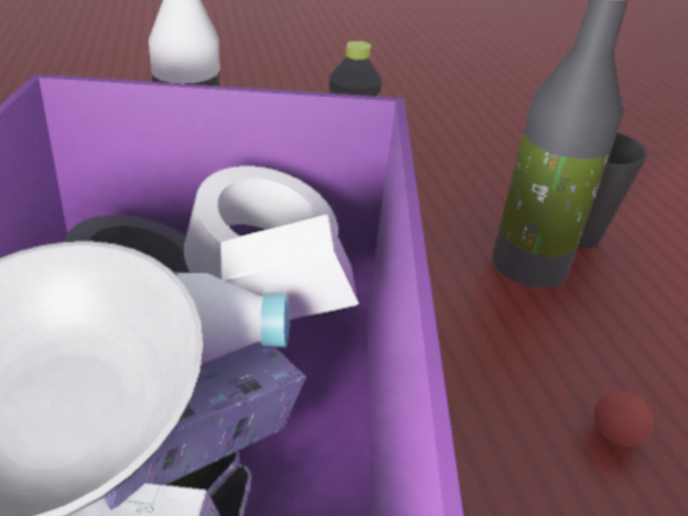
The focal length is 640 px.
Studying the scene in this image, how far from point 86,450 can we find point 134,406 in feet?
0.10

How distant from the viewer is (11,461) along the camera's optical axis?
0.984ft

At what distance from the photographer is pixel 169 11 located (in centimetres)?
62.2

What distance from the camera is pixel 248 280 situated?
377mm

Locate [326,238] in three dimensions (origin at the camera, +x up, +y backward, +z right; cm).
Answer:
(1.2, -37.1, -1.1)

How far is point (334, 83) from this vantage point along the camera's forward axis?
80.3cm

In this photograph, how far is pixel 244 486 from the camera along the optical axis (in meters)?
0.46

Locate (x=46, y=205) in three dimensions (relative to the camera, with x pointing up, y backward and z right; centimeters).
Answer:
(4.5, -52.5, -25.6)

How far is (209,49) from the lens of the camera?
2.128ft

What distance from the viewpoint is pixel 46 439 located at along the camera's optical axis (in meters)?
0.31

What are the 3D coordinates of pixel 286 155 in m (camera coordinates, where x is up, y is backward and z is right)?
(0.085, -0.521, -0.048)

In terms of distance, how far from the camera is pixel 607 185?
67.4cm

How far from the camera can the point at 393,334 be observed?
0.41 meters

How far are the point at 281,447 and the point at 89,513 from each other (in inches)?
7.23
